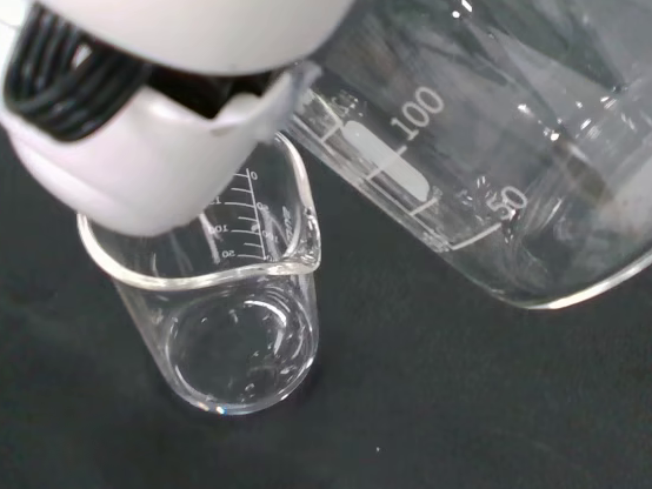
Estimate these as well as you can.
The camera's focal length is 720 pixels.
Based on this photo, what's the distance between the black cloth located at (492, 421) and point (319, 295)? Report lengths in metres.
roughly 0.085 m
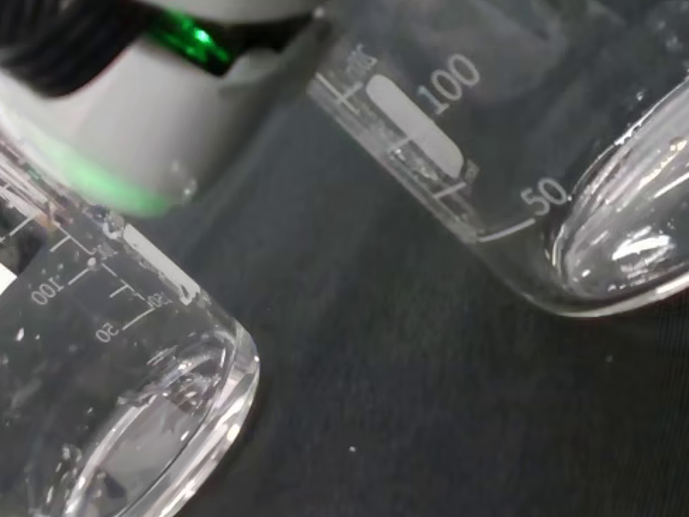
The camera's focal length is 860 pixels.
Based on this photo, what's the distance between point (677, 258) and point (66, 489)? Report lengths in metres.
roughly 0.126 m
